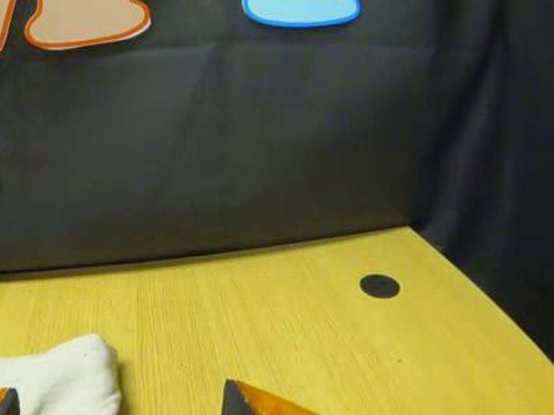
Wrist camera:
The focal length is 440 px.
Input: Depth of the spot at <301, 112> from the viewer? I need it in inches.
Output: Approx. 21.2 in
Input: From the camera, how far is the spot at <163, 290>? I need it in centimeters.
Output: Approx. 52.6 cm
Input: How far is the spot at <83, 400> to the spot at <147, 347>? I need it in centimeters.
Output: Approx. 12.1 cm
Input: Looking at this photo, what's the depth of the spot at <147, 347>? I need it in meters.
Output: Approx. 0.422 m
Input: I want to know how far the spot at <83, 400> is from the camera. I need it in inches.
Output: Approx. 12.0 in
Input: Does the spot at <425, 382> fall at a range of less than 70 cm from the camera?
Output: Yep
